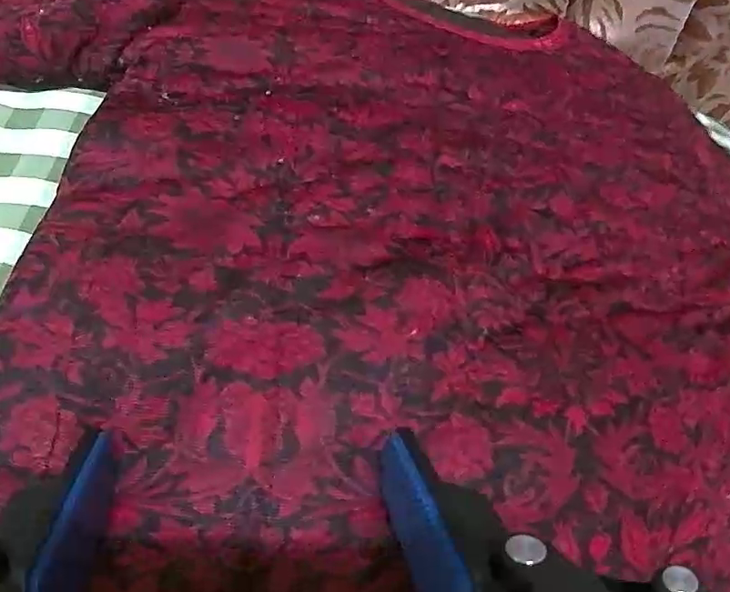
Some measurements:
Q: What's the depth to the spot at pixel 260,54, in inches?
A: 9.4 in.
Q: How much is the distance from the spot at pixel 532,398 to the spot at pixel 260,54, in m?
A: 0.189 m.
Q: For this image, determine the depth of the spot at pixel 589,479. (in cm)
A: 14.9 cm.
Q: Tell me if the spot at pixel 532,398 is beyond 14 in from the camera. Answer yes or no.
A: No.
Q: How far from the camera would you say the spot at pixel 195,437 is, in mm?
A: 121 mm.
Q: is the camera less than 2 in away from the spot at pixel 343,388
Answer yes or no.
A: No.
